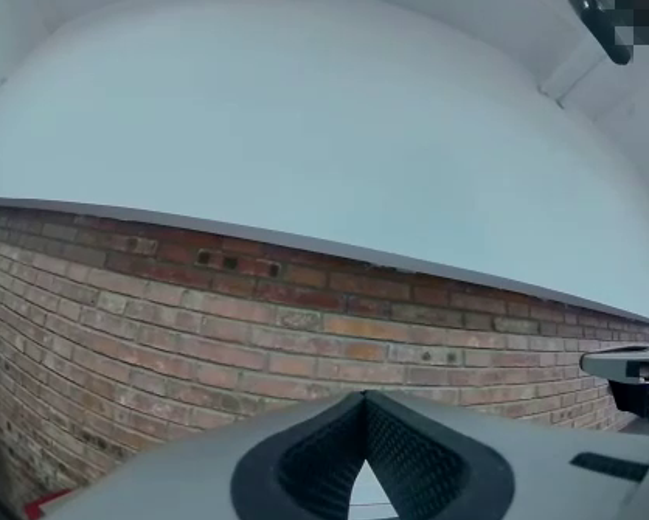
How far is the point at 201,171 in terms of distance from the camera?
543mm

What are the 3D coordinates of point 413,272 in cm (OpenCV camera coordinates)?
(26.3, 3.4, 65.9)

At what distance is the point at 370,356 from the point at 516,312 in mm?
568

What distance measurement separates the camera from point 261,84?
65.4 centimetres

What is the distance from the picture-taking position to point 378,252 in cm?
53.3

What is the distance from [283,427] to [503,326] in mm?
851

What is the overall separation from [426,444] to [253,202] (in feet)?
1.777

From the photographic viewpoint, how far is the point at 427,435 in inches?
2.38

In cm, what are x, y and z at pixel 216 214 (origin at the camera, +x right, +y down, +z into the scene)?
(-24.1, -10.2, 51.1)

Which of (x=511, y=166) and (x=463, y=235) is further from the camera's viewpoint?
(x=511, y=166)

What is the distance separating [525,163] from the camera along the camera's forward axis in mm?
693

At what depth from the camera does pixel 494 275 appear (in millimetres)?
534

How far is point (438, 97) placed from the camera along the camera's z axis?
28.81 inches

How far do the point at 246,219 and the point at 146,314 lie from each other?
392 millimetres

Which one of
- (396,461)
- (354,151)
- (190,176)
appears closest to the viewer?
(396,461)

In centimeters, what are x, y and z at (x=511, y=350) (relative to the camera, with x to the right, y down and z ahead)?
(63.2, 30.1, 61.2)

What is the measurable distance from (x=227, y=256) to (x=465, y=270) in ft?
2.075

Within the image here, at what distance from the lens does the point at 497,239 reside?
0.568 metres

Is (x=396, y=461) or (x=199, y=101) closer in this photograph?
(x=396, y=461)

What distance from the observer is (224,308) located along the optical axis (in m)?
0.588

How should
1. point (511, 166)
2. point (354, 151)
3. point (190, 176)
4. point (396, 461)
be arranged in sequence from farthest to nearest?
point (511, 166), point (354, 151), point (190, 176), point (396, 461)

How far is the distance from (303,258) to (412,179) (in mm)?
365

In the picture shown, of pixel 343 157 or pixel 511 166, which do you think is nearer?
pixel 343 157
